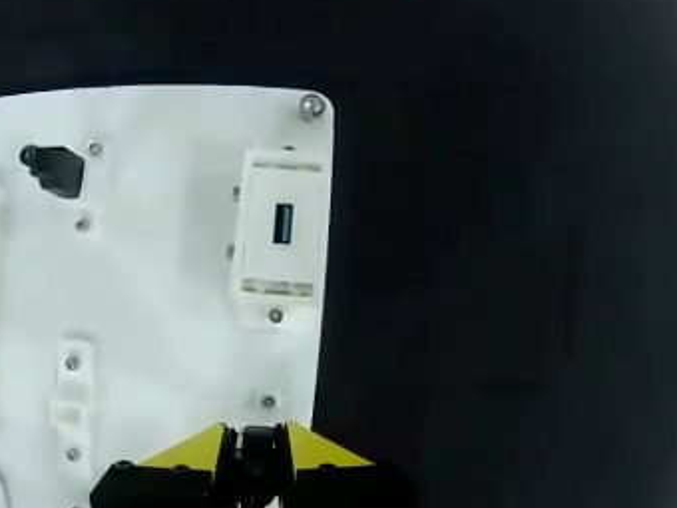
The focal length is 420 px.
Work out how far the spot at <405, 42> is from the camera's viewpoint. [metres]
0.176 metres from the camera.
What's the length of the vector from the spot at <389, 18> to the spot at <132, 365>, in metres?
0.188 metres
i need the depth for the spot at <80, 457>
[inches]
Approximately 5.2 inches.
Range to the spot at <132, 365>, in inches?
It's roughly 5.5 inches from the lens.
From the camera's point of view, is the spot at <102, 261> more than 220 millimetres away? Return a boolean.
false
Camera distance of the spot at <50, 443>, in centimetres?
About 13.2 centimetres.
